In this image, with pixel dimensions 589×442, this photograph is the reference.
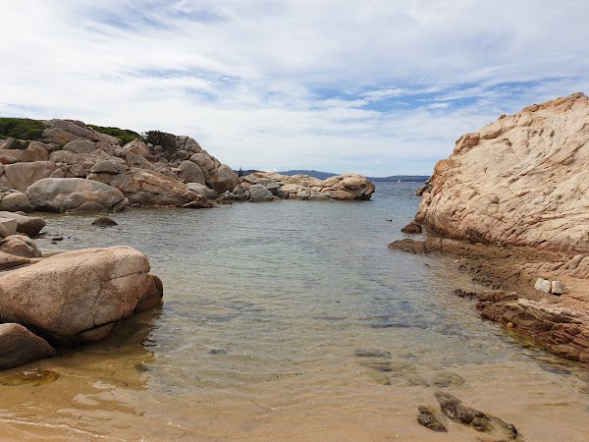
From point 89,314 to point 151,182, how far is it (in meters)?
34.5

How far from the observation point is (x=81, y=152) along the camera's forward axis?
41.6 metres

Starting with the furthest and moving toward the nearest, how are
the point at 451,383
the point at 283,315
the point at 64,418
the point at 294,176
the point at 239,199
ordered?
1. the point at 294,176
2. the point at 239,199
3. the point at 283,315
4. the point at 451,383
5. the point at 64,418

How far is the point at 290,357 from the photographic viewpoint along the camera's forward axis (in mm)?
7852

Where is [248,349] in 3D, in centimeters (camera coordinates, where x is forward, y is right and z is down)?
(811, -91, 256)

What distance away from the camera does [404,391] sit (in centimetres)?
672

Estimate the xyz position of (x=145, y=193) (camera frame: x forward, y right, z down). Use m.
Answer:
(39.69, -14.57, -2.64)

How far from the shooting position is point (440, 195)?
26.2 meters

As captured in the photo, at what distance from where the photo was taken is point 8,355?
669cm

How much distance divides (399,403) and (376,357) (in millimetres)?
1668

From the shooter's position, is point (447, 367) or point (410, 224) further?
point (410, 224)

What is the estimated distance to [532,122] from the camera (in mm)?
24016

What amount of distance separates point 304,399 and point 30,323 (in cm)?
523

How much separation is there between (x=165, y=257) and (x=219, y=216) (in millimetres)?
18102

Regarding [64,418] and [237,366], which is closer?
[64,418]

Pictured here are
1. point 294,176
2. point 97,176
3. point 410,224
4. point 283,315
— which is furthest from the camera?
point 294,176

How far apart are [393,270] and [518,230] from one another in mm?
6732

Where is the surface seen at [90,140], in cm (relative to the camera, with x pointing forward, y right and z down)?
(4488, -2256, -886)

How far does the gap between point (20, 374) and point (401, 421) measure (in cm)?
604

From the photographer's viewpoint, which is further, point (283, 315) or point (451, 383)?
point (283, 315)

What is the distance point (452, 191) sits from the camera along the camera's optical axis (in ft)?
79.9

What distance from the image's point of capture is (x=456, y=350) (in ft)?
27.9

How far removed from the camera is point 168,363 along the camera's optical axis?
7379 millimetres
